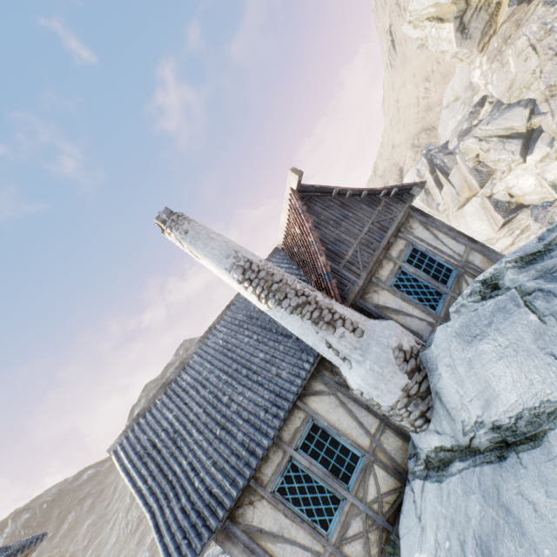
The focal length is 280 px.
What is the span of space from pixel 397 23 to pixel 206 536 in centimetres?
8697

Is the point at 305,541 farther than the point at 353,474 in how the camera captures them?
No

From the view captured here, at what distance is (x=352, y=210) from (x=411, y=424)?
5.29 m

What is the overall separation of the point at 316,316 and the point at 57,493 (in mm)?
108279

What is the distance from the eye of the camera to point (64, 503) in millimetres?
71875

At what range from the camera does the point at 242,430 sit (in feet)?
19.2

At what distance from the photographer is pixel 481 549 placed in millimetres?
3391

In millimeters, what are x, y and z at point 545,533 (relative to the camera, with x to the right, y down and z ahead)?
(2827, 2707, 2951)

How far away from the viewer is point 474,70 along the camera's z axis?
27.1 m

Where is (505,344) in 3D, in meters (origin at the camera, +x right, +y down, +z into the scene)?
(3.17, 0.92, 3.89)

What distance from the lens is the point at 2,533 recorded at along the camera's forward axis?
68500 mm

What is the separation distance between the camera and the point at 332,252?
23.1 feet

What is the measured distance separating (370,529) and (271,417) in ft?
9.04

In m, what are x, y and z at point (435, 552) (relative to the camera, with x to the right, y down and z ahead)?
(2.23, 3.89, 3.96)

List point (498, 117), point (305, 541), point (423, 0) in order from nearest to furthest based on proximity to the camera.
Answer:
point (305, 541)
point (498, 117)
point (423, 0)

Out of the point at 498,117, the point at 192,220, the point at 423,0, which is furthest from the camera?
the point at 423,0

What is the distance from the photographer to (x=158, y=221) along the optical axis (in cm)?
686

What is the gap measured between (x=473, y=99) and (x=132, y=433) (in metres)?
37.9

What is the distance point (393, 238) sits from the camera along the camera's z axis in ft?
24.9

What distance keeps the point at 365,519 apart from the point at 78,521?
305 feet

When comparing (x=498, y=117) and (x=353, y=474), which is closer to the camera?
(x=353, y=474)

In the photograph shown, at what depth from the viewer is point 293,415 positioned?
6.06 metres

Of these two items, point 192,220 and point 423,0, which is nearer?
point 192,220
